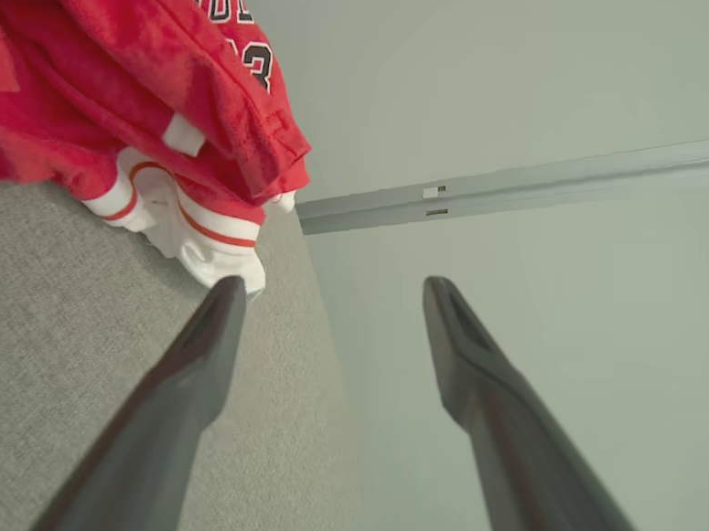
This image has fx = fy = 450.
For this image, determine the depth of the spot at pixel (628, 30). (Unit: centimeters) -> ~54.0 centimeters.
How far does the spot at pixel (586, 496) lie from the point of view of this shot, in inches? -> ~2.5 inches.
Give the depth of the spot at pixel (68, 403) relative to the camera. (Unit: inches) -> ~5.9 inches.
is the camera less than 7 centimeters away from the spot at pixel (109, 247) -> Nope.
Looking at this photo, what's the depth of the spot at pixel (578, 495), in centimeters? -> ~6.4 centimeters.
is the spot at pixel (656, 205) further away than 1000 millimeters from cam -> Nope.
